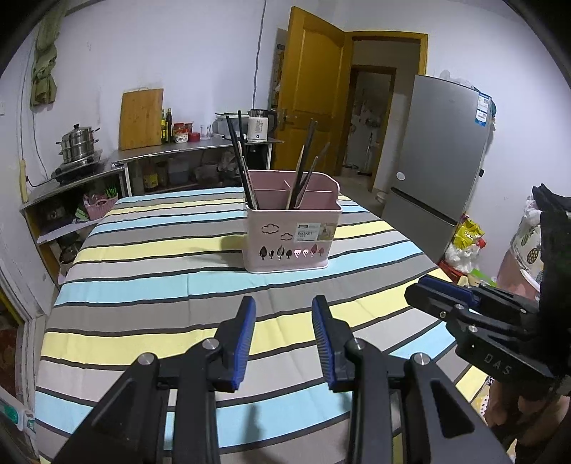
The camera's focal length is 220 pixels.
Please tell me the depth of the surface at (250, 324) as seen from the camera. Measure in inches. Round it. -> 4 in
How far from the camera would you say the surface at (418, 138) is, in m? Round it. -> 0.96 m
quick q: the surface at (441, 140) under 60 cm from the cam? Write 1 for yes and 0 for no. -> 0
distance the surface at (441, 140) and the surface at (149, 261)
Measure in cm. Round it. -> 134 cm
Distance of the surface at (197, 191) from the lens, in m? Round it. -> 0.62 m
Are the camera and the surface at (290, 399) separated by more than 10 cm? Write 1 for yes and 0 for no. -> 1
